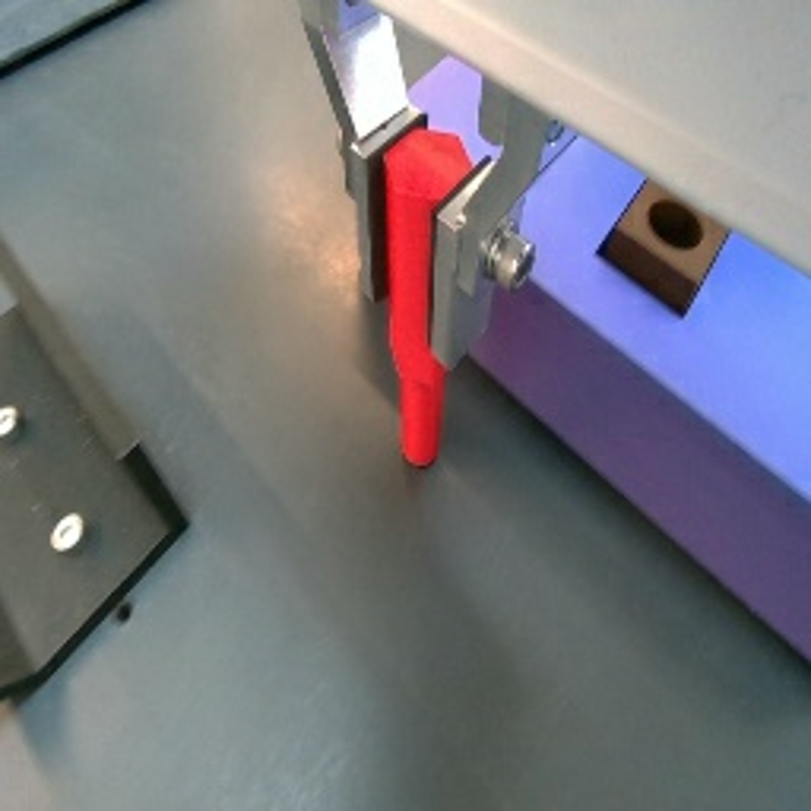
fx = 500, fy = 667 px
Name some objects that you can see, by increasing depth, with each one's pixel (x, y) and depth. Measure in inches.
- silver screw: [511, 255], 4.5 in
- purple block: [701, 419], 5.9 in
- brown block with hole: [670, 248], 6.4 in
- silver screw: [68, 533], 6.8 in
- black metal plate: [58, 460], 7.4 in

